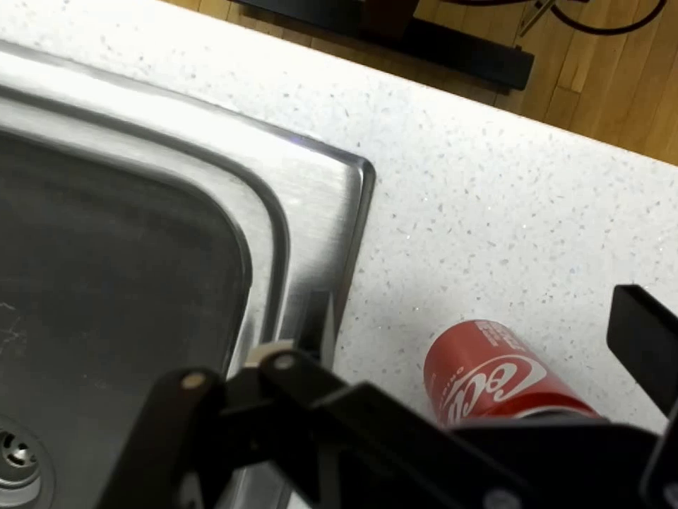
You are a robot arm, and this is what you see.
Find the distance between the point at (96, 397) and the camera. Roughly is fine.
The point at (96, 397) sits 0.41 metres from the camera.
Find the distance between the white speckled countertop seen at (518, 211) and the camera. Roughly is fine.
The white speckled countertop seen at (518, 211) sits 0.26 metres from the camera.
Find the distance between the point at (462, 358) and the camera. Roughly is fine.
The point at (462, 358) sits 0.23 metres from the camera.
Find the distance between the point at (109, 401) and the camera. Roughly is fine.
The point at (109, 401) sits 0.41 metres from the camera.
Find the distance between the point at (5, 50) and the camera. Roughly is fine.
The point at (5, 50) sits 0.25 metres from the camera.
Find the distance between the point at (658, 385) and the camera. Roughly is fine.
The point at (658, 385) sits 0.13 metres from the camera.
